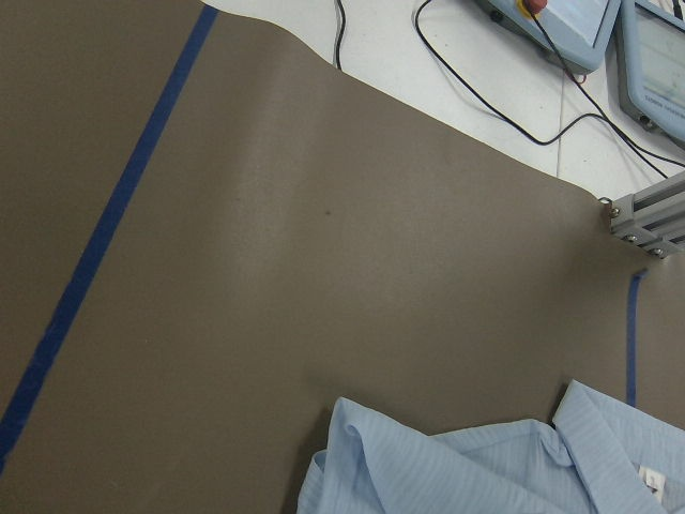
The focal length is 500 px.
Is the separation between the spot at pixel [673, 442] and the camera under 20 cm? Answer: No.
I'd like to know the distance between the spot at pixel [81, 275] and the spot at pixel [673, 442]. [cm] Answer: 43.7 cm.
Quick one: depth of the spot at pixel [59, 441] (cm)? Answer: 23.8 cm.
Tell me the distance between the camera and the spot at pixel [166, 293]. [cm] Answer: 27.8 cm.
